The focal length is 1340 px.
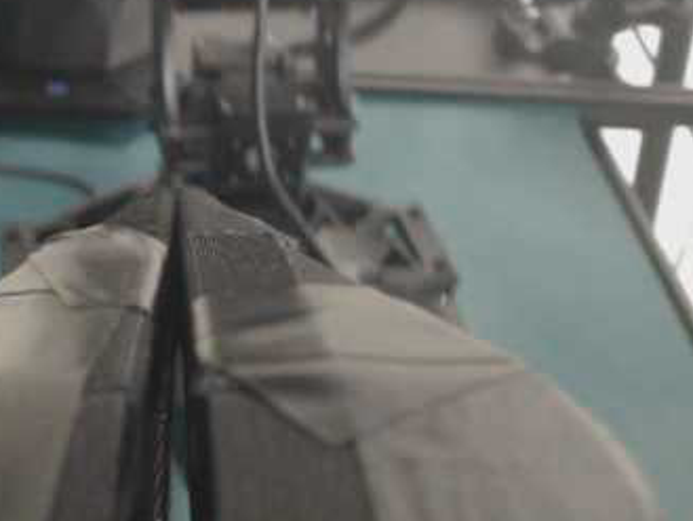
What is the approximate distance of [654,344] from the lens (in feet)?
2.16

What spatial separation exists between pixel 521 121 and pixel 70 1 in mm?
275

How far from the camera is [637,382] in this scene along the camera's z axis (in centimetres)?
63.6

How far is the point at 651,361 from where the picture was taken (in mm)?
650

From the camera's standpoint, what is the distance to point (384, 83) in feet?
2.64

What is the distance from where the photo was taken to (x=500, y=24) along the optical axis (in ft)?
2.94

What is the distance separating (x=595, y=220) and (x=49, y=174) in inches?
11.44

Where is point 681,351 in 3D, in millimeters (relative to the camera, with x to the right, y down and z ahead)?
(157, 42, 660)

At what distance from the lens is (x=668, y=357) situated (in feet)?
2.15

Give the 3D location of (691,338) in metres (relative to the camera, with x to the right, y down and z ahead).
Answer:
(0.165, 0.037, 0.669)

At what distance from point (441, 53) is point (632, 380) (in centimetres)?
29.4

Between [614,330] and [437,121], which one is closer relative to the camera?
[614,330]

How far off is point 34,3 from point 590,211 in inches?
12.62

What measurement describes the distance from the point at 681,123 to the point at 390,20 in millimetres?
192

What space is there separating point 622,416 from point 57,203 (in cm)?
28.9

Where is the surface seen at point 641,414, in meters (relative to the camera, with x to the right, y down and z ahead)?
(0.130, 0.068, 0.620)

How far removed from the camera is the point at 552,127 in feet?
2.64

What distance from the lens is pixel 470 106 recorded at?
808mm

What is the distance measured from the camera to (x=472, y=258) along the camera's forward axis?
690 mm
